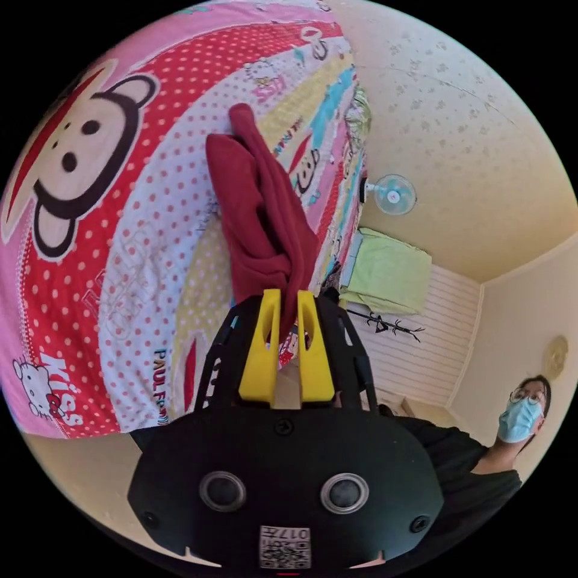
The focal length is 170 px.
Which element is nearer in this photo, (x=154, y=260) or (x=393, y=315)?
(x=154, y=260)

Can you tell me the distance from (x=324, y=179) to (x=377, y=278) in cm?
182.2

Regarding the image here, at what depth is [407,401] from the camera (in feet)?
6.118

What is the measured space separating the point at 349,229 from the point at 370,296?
49.48 inches

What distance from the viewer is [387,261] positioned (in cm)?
201.4

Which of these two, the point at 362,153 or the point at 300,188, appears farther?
the point at 362,153

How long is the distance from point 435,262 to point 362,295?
54.56 inches

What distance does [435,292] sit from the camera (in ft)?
6.739

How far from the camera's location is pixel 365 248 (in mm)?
2079

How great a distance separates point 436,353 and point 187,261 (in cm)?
304.7

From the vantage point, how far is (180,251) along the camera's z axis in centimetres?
18.0

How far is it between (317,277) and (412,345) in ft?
7.438

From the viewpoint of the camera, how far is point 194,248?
0.649ft

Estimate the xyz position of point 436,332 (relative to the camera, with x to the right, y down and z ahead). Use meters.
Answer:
(2.187, 0.562, 1.971)

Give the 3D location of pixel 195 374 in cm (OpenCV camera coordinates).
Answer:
(-16.9, 13.8, 25.0)

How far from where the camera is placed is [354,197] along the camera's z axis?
103.0 cm

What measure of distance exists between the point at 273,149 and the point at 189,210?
0.718 feet

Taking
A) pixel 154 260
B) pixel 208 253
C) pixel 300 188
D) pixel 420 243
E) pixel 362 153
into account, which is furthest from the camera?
pixel 420 243

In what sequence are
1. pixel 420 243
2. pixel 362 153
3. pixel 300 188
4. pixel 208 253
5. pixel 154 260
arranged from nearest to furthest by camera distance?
pixel 154 260 → pixel 208 253 → pixel 300 188 → pixel 362 153 → pixel 420 243

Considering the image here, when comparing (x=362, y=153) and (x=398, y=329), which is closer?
(x=362, y=153)

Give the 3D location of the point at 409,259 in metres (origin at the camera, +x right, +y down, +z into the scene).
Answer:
(1.608, -0.496, 1.963)

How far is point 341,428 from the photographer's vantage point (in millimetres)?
45

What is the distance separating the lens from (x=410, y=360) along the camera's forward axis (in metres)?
2.049
